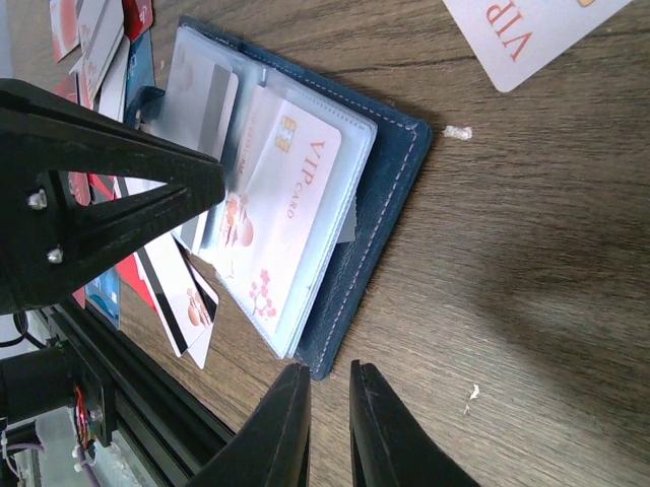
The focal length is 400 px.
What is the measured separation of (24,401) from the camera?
1.193 ft

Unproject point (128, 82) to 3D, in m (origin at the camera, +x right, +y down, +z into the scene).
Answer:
(-0.129, -0.107, 0.261)

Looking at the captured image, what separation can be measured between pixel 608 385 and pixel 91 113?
17.7 cm

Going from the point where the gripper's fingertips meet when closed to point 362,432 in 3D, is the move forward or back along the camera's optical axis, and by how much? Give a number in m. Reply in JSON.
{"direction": "back", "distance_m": 0.024}

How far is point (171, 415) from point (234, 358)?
0.374 feet

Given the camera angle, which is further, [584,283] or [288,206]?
[288,206]

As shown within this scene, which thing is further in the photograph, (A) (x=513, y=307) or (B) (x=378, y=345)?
(B) (x=378, y=345)

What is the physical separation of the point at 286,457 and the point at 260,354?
0.13m

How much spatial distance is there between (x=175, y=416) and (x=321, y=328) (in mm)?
187

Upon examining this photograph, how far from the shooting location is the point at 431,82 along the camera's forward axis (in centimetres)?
11.4

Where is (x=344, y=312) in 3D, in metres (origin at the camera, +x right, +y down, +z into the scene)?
(0.008, 0.025, 0.140)

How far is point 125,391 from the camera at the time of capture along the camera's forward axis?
33.2cm

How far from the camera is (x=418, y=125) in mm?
112

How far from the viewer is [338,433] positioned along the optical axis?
0.513ft

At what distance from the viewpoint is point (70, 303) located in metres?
0.43

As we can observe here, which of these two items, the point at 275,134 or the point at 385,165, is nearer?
the point at 385,165

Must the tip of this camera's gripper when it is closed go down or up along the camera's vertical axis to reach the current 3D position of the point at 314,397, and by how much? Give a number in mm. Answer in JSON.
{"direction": "down", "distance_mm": 30}

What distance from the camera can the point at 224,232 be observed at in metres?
0.18

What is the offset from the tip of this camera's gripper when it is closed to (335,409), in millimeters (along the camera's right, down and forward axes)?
(3, 31, 61)

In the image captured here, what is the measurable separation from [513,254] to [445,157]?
1.29 inches

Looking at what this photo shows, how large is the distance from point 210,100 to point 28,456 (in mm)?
915

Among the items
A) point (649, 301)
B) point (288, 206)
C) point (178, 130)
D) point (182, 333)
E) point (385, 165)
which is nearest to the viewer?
point (649, 301)

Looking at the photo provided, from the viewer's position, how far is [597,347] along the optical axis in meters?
0.09

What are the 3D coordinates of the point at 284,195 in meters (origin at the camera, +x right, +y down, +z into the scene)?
(-0.014, -0.018, 0.145)

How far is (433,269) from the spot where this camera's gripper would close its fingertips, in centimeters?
4.8

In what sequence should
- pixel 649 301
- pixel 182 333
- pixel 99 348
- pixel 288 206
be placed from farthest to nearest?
pixel 99 348 → pixel 182 333 → pixel 288 206 → pixel 649 301

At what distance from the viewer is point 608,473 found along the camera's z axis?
3.66 inches
